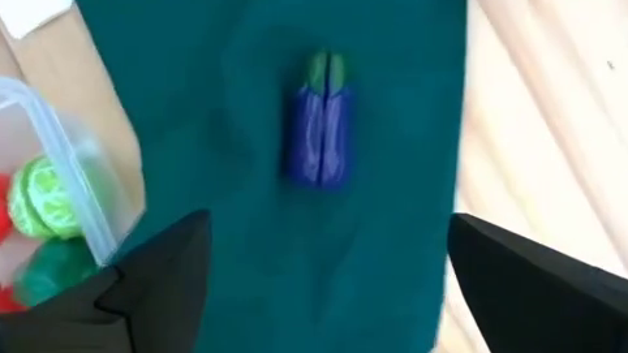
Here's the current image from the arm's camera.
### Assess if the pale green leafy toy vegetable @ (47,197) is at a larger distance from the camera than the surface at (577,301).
yes

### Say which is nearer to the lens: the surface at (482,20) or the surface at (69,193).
Should be the surface at (69,193).

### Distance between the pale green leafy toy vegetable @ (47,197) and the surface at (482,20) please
The distance is about 10.0 in.

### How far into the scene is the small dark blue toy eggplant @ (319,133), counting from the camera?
About 8.6 in from the camera.

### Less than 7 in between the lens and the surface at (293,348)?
no

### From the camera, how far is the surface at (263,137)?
8.4 in.

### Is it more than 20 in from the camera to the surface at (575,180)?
no

